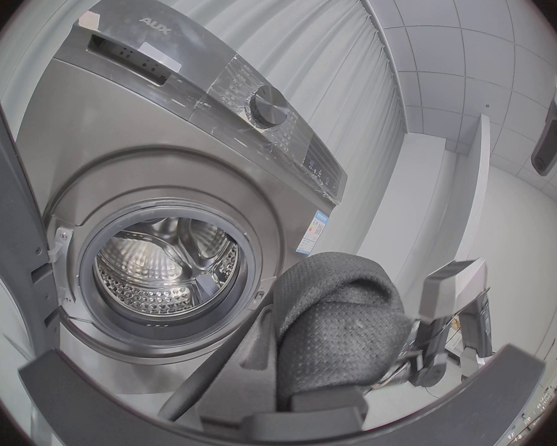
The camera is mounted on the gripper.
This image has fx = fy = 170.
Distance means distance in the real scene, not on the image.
[request] Give me the direct distance from the spot at (383, 208) to the spot at (145, 249). Answer in a sentence.
[reply] The real-world distance between the spot at (383, 208) and the spot at (145, 249) is approximately 269 centimeters.
[request] Tell me the distance from the viewpoint to the spot at (246, 257). Answer in a sentence.
[reply] The camera is separated from the spot at (246, 257) by 31 centimeters.
[request] Of the spot at (414, 256) and the spot at (145, 249), which has the smaller depth? Answer in a sentence.
[reply] Of the spot at (414, 256) and the spot at (145, 249), the lower depth value goes to the spot at (145, 249).
[request] Give me the range from the camera to the spot at (348, 116). Answer in a sentence.
[reply] Measured from the camera, the spot at (348, 116) is 109 centimeters away.
[request] Using depth, how far is the spot at (429, 188) from the spot at (348, 116)? Answer in a sentence.
[reply] The straight-line distance between the spot at (429, 188) and the spot at (348, 116) is 190 centimeters.
[request] How much distance separates the camera from the spot at (389, 132)? Answer in a sentence.
[reply] Relative to the camera, the spot at (389, 132) sits at a depth of 173 centimeters.
[request] How far from the spot at (414, 256) is the spot at (246, 257)? Answer in a sentence.
[reply] The vector from the spot at (246, 257) to the spot at (414, 256) has a length of 259 centimeters.
